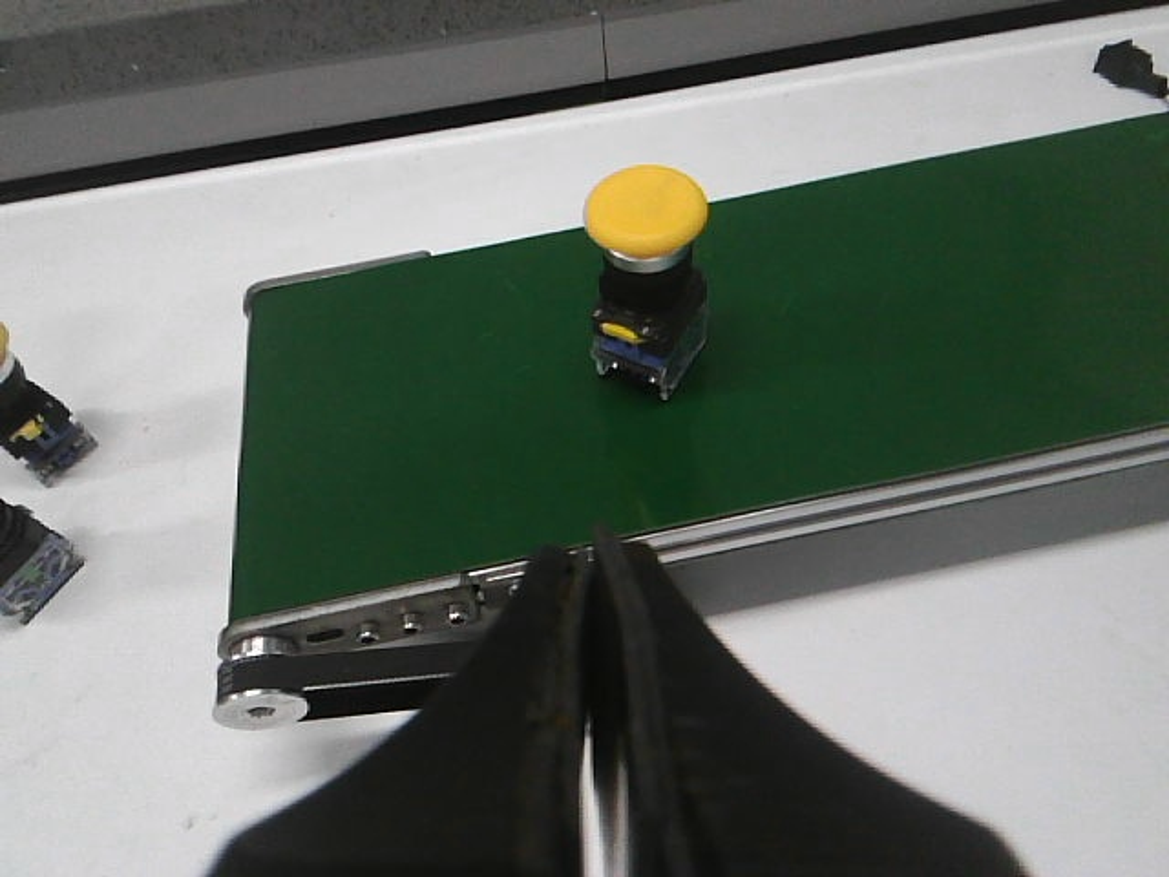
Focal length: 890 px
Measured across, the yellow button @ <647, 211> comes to 0.036 m.
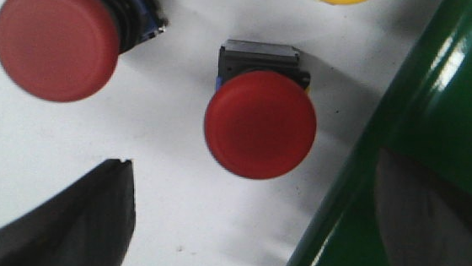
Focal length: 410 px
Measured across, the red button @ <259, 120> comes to 0.038 m.
